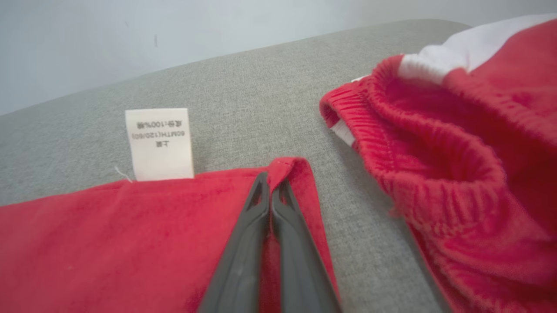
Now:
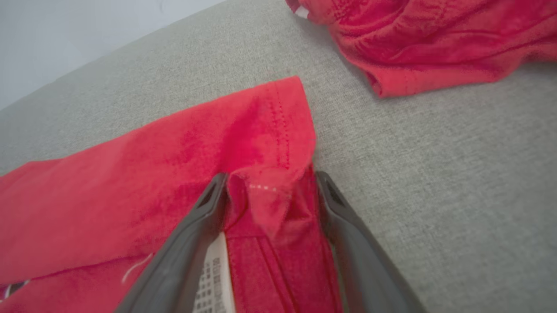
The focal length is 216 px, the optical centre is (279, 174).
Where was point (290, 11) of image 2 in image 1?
[322, 123]
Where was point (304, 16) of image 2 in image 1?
[346, 140]
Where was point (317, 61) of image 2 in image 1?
[378, 257]
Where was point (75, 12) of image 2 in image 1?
[47, 27]
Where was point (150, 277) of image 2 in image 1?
on the gripper
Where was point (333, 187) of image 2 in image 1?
moved
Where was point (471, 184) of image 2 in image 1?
out of view
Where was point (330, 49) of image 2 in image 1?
[396, 232]
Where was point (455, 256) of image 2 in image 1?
out of view
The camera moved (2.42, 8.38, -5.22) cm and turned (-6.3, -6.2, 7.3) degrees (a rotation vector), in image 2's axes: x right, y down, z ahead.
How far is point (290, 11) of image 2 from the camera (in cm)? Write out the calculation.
In image 1: (322, 123)
Lens distortion: small
Without the rotation = (322, 123) rotated by (6.3, 6.2, -7.3) degrees = (340, 88)
Parallax in y = 88 − 11 = 77 px
Pixels from centre = 88 − 174 = -86 px
Depth = (focal length × move down − pixels from centre × move ahead) / parallax = (216 × 8.38 − (-86) × (-5.22)) / 77 = (1810.08 − 448.92) / 77 = 1361.16 / 77 = 17.7 cm
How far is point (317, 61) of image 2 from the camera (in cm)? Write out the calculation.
In image 1: (378, 257)
Lens distortion: small
Without the rotation = (378, 257) rotated by (6.3, 6.2, -7.3) degrees = (413, 220)
Parallax in y = 220 − 61 = 159 px
Pixels from centre = 220 − 174 = 46 px
Depth = (focal length × move down − pixels from centre × move ahead) / parallax = (216 × 8.38 − 46 × (-5.22)) / 159 = (1810.08 − (-240.12)) / 159 = 2050.2 / 159 = 12.9 cm
